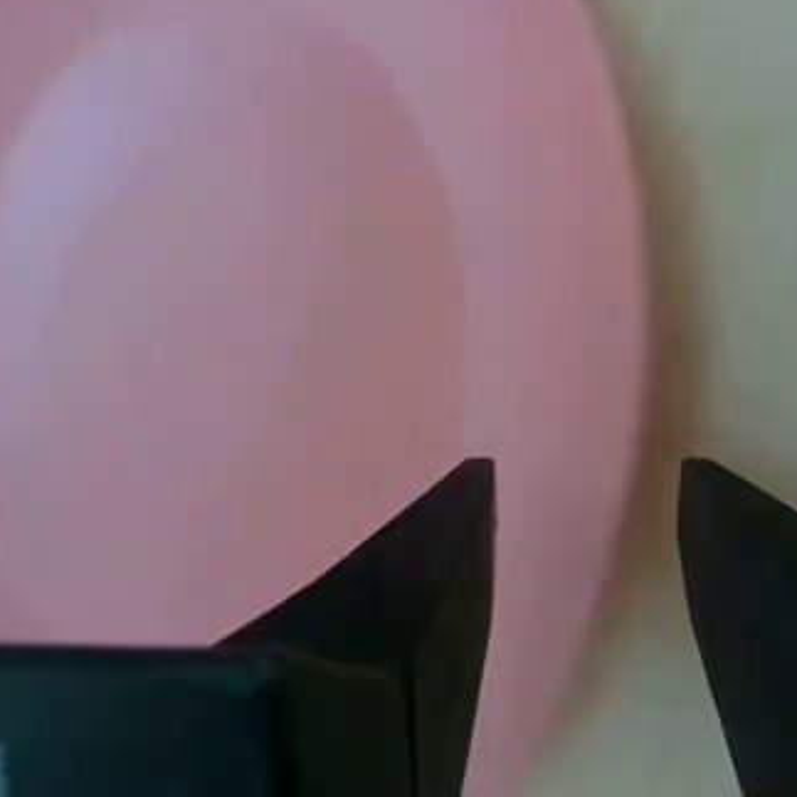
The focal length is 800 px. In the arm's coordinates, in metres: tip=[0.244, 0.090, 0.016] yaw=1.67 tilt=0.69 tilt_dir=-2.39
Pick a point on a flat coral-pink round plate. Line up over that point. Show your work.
Flat coral-pink round plate: at (210, 307)
Where the gripper would land: (657, 501)
Offset right in the picture ≈ -0.109 m
Offset up in the picture ≈ 0.047 m
Picture right, in the arm's axes = (cos(yaw), sin(yaw)) = (cos(1.67), sin(1.67)) = (-0.099, 0.995)
Picture up, in the arm's axes = (-sin(yaw), cos(yaw)) = (-0.995, -0.099)
Move = offset right · picture right + offset up · picture up = -0.109 · (-0.099, 0.995) + 0.047 · (-0.995, -0.099) = (-0.036, -0.113) m
Target = tip + move = (0.244, 0.090) + (-0.036, -0.113) = (0.208, -0.023) m
Distance to move = √((-0.036)² + (-0.113)²) = 0.119 m
Lined up to begin with (within 0.02 m)? 0.119 ≥ 0.02, so no
